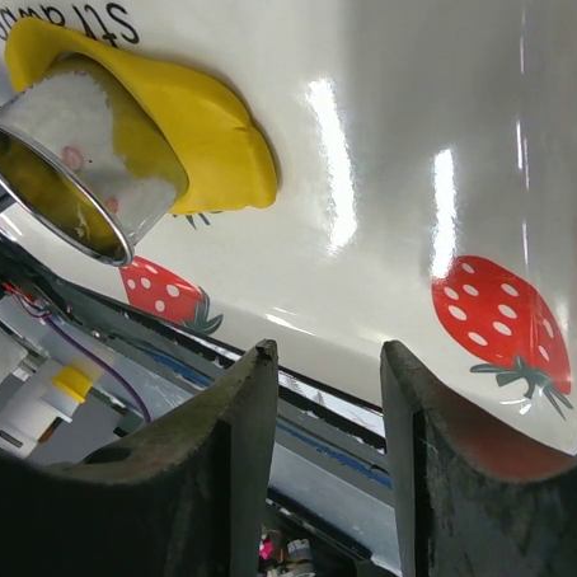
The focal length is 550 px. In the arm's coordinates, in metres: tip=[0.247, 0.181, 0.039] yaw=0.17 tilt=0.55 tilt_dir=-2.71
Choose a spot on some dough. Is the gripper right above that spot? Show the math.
Dough: at (196, 122)
Where the gripper would land: (387, 257)
Error right in the image ≈ -0.058 m
Error up in the image ≈ 0.032 m
Image right, in the arm's axes = (cos(yaw), sin(yaw)) = (cos(0.17), sin(0.17)) = (0.986, 0.169)
Image up, in the arm's axes = (-sin(yaw), cos(yaw)) = (-0.169, 0.986)
Move = error right × image right + error up × image up = -0.058 × (0.986, 0.169) + 0.032 × (-0.169, 0.986) = (-0.063, 0.022) m
Goal = tip + move = (0.247, 0.181) + (-0.063, 0.022) = (0.184, 0.203) m
Length of the move = √((-0.063)² + 0.022²) = 0.067 m
Lined up (within 0.02 m)? 0.067 ≥ 0.02, so no
